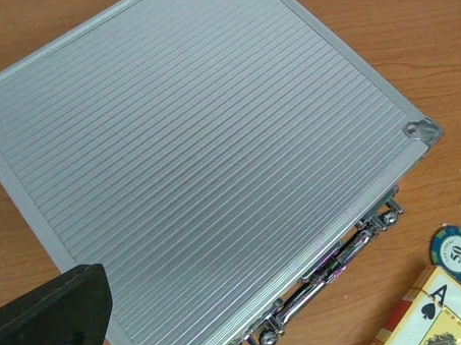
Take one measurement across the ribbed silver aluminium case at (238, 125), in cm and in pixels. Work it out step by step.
Real size ≈ 20.1 cm
Edges: (51, 255), (350, 49)
Apparent size = √((350 − 51)² + (255 − 49)²) = 363 px
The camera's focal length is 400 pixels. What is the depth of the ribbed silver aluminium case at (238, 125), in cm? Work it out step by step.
Distance from the camera = focal length × real size / apparent size = 400 × 20.1 / 363 = 22.1 cm
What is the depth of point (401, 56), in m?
0.344
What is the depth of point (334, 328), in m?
0.272
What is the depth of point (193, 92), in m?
0.232
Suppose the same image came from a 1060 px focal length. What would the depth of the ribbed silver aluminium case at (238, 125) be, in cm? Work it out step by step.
Distance from the camera = focal length × real size / apparent size = 1060 × 20.1 / 363 = 58.7 cm
